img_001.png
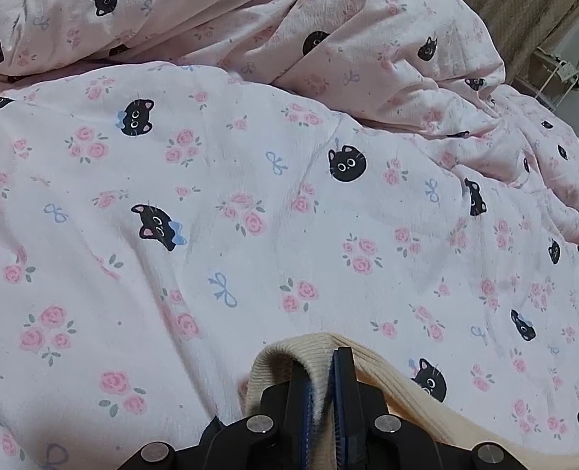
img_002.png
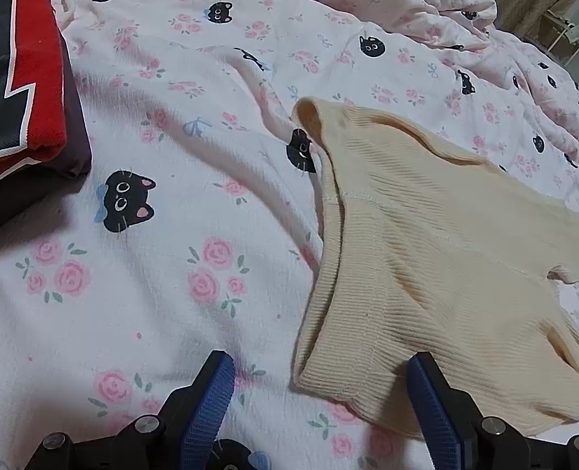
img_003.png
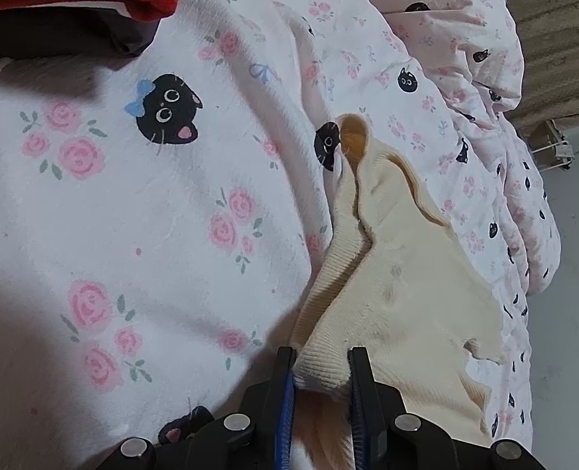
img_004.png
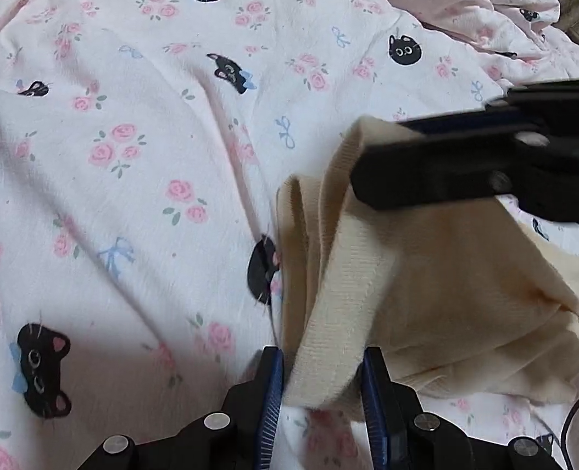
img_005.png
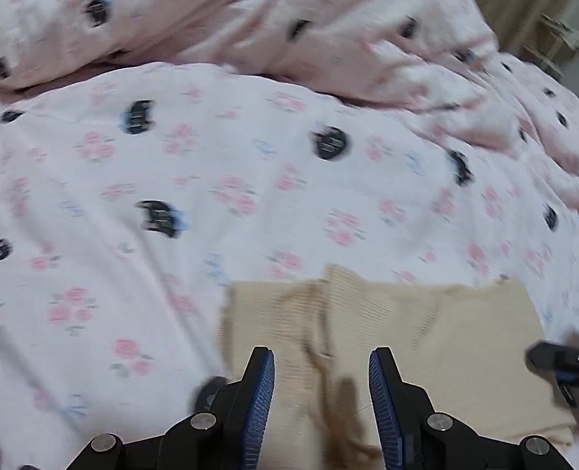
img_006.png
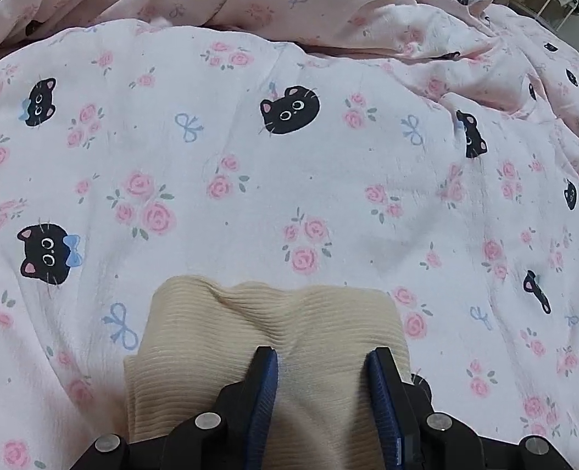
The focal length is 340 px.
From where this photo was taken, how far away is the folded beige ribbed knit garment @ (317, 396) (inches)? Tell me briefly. Depth: 4.2 inches.
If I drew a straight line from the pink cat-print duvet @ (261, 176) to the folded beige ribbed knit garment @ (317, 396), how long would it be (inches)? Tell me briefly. Around 3.9 inches, point to point.
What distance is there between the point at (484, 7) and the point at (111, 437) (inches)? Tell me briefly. About 17.7 inches apart.
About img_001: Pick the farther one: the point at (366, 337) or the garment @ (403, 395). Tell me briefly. The farther one is the point at (366, 337).
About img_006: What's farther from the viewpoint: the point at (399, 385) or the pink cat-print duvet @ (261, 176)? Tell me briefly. That would be the pink cat-print duvet @ (261, 176).
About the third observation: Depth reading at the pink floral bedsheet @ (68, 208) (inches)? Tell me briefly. Close to 3.2 inches.
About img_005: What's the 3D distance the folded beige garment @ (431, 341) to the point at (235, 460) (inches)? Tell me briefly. Looks like 5.8 inches.
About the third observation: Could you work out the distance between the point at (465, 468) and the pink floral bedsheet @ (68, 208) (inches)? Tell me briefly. I get 4.8 inches.
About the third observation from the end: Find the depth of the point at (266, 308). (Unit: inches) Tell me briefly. Around 5.0 inches.
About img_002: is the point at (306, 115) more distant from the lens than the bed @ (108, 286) yes
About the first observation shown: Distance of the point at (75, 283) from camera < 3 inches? no
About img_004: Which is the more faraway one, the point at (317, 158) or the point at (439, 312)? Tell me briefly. The point at (317, 158) is the farther one.
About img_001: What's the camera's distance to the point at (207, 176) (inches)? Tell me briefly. It's 8.3 inches away.
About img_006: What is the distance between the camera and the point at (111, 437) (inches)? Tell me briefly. Looks like 2.5 inches.
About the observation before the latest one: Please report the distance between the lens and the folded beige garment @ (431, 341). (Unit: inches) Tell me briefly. Somewhere near 7.0 inches.
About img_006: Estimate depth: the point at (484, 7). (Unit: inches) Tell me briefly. I'd estimate 10.5 inches.
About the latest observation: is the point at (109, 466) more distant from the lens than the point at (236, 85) no
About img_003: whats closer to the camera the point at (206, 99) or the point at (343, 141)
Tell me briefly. The nearer one is the point at (206, 99).
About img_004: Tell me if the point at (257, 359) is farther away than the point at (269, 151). no
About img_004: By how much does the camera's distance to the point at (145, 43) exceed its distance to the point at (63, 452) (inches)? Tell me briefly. The point at (145, 43) sits 4.2 inches further back.
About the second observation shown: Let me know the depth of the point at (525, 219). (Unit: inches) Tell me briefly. That's 10.4 inches.
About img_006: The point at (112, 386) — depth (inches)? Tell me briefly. Depth: 4.0 inches.
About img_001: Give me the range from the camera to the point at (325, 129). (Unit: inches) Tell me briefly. About 9.6 inches from the camera.
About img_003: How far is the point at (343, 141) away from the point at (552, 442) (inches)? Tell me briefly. Estimated: 62.1 inches.
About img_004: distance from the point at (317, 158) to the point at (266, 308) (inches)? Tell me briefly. 3.5 inches or so.
